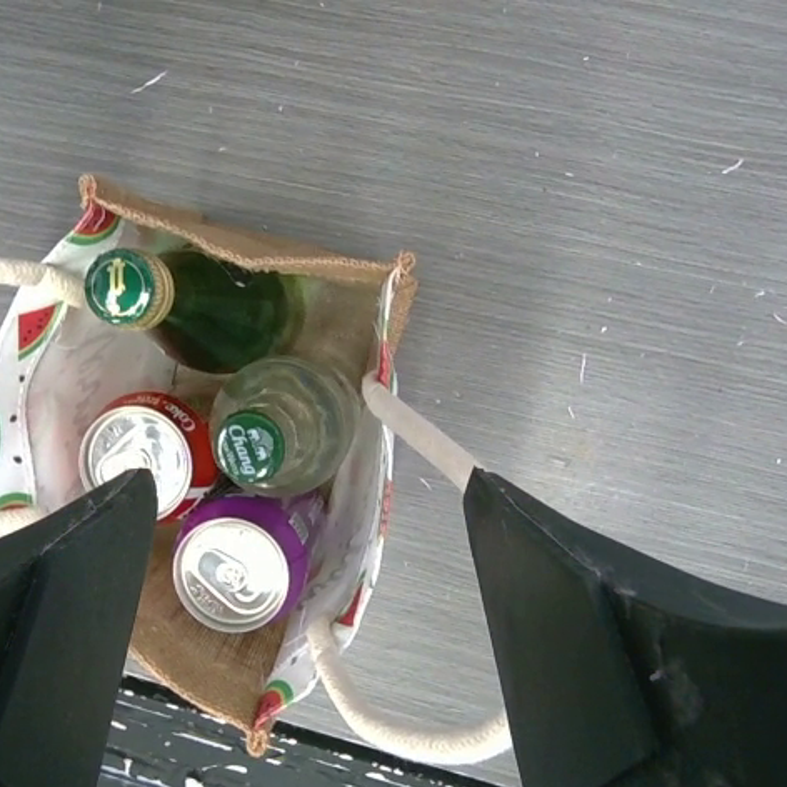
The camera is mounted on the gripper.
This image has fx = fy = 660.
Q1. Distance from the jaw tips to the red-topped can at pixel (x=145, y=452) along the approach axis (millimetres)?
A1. 93

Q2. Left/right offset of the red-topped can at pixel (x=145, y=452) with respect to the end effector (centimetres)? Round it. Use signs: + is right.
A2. -8

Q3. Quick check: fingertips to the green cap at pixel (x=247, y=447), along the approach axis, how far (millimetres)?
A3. 58

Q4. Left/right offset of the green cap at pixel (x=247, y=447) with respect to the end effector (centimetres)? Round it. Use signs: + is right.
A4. -2

